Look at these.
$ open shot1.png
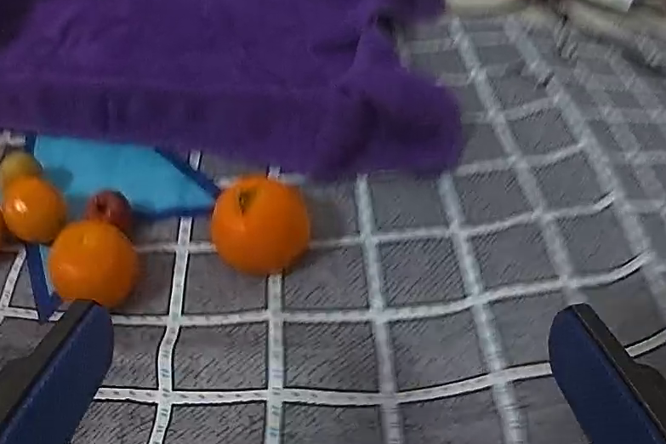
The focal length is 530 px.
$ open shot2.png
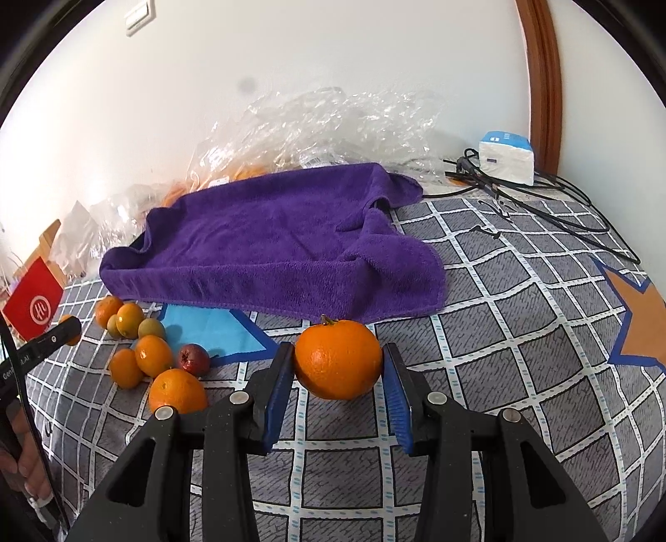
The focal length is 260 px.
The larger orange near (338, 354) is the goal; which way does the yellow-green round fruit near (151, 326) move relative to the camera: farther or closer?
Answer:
Closer
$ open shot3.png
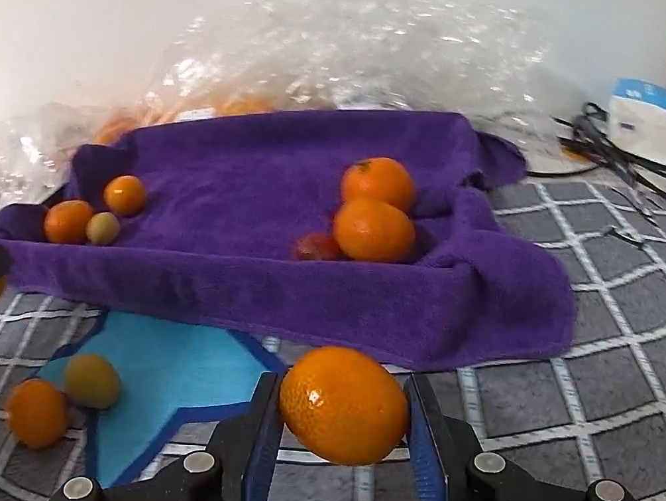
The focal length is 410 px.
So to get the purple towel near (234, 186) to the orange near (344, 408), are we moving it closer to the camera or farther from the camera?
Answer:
Closer
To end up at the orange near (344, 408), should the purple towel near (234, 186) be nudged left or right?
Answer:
Right
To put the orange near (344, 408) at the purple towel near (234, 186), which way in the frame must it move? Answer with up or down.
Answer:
Up
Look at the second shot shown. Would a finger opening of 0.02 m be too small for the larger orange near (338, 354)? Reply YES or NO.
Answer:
YES
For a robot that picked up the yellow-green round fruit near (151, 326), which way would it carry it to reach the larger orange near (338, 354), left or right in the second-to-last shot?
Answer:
Right
